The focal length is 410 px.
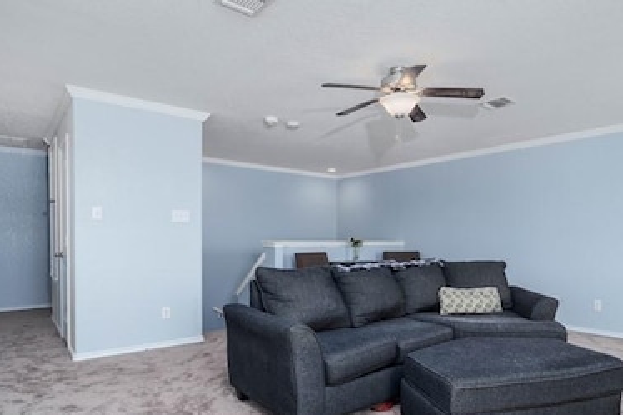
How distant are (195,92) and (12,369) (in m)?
2.71

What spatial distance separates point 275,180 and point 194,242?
3.60 metres

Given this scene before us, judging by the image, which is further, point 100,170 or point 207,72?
point 100,170

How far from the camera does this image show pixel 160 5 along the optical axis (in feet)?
8.00

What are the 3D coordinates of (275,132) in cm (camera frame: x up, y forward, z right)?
(89, 517, -38)

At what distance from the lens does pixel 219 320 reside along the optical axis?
6.71 metres

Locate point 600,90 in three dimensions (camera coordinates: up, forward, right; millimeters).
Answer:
(990, 3228, 2467)

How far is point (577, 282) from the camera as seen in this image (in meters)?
4.38

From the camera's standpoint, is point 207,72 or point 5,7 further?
point 207,72

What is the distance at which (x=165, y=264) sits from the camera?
424cm

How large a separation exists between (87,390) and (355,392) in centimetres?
195

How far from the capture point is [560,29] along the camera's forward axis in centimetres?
234

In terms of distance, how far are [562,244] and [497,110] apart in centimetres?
194

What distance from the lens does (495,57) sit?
9.05ft

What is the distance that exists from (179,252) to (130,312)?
2.27 ft

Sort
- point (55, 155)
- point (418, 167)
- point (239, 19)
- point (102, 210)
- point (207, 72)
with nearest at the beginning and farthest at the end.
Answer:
point (239, 19), point (207, 72), point (102, 210), point (55, 155), point (418, 167)

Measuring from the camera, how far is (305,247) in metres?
5.47

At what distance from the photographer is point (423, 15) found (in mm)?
2305

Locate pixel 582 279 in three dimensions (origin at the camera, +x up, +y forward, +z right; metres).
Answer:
(-0.84, 4.33, 3.18)

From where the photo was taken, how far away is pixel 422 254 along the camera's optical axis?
6.41m

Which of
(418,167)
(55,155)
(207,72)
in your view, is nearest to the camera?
(207,72)

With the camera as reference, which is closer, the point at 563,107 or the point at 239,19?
the point at 239,19

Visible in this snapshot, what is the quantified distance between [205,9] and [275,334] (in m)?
1.83
